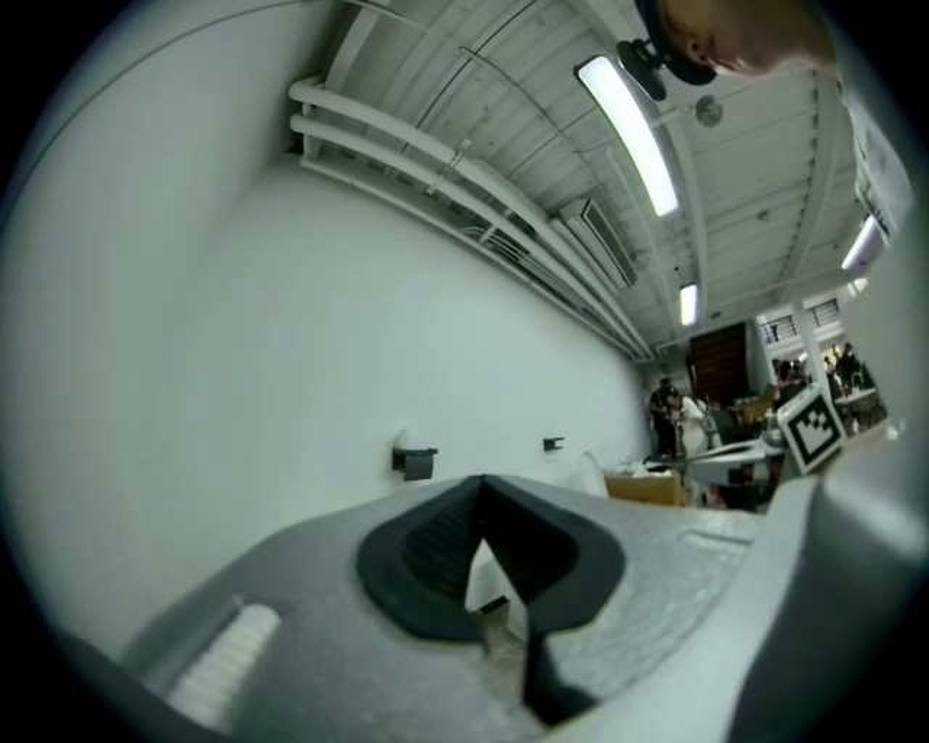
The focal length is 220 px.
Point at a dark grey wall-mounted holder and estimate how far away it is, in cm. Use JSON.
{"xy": [414, 463], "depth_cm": 100.8}
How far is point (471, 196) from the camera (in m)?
1.32
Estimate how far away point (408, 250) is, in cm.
141.1
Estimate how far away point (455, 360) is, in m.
1.43
